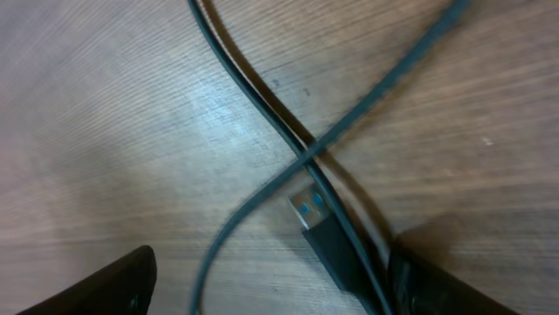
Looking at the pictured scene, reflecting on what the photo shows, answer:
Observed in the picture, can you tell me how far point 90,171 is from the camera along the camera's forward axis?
0.182m

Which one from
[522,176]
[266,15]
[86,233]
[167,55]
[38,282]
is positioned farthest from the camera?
[38,282]

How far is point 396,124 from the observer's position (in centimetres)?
9.1

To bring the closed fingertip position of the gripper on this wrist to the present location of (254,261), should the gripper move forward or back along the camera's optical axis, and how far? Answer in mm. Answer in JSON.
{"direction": "forward", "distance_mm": 34}

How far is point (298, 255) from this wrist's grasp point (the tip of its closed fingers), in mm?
25

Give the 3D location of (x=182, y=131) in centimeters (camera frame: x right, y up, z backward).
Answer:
(-4.5, 1.2, -13.6)

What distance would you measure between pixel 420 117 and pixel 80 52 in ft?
0.603

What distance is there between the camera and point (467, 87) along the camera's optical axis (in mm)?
80

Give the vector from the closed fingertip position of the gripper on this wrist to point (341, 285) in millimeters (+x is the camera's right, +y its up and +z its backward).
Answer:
(24, -13, -9)

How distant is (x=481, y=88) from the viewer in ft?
0.258

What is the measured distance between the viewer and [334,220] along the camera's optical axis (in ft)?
0.345

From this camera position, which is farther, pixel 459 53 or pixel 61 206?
pixel 61 206

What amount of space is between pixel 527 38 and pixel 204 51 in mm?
109

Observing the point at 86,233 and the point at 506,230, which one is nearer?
the point at 506,230

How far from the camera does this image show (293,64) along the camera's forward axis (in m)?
0.104

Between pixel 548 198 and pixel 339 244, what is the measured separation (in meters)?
0.062

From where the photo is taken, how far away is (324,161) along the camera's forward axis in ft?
0.343

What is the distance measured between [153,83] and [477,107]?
13.5 centimetres

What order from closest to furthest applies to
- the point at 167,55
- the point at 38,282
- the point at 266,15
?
the point at 266,15
the point at 167,55
the point at 38,282

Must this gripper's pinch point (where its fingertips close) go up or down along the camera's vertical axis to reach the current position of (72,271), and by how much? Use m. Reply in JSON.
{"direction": "down", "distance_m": 0.055}

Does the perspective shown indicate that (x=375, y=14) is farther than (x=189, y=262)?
No

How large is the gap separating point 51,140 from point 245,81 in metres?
0.172

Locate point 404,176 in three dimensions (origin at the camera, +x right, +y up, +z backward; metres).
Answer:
(0.042, -0.006, -0.092)

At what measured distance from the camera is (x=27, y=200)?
9.31 inches

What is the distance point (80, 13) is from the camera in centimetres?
15.8

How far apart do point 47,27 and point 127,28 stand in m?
0.079

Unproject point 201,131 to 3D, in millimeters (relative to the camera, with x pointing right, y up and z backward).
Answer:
(-35, 11, -131)
